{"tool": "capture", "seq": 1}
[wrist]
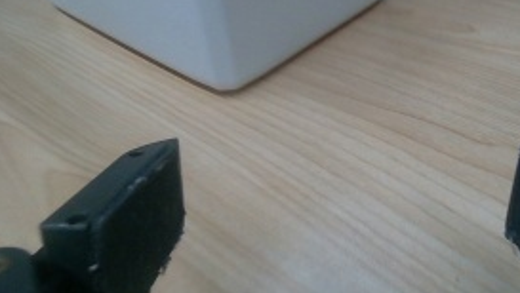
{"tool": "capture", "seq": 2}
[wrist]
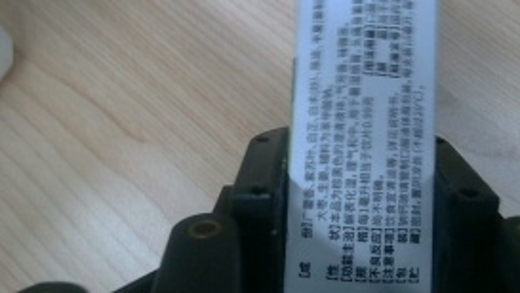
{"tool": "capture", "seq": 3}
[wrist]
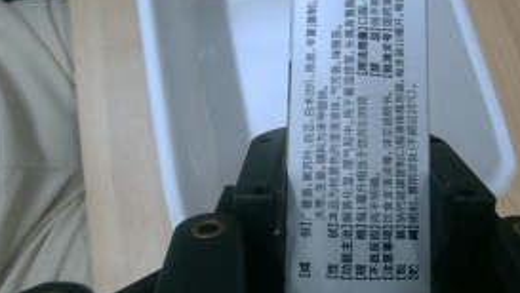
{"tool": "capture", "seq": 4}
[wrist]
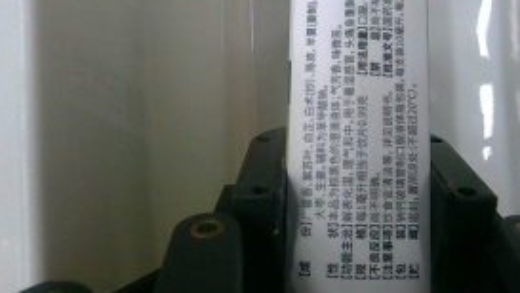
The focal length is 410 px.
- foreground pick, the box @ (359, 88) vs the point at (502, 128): the box @ (359, 88)
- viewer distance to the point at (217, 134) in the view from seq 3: 13.5 inches
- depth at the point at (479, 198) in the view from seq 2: 2.8 inches
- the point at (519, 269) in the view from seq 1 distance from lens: 5.1 inches
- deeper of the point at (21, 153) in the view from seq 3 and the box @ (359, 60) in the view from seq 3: the point at (21, 153) in the view from seq 3
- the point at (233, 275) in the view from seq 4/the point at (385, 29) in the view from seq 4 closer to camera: the point at (233, 275) in the view from seq 4
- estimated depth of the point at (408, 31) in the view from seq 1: 9.7 inches
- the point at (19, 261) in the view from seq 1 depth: 2.5 inches
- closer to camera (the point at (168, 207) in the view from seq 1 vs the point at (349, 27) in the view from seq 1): the point at (168, 207) in the view from seq 1
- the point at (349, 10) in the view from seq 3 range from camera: 3.5 inches
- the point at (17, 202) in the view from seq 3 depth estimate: 14.0 inches
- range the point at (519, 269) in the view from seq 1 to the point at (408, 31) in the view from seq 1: 6.4 inches
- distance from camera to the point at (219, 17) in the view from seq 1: 7.4 inches
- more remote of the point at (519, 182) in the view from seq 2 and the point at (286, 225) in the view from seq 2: the point at (519, 182) in the view from seq 2
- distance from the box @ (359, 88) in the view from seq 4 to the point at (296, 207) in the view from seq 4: 1.1 inches
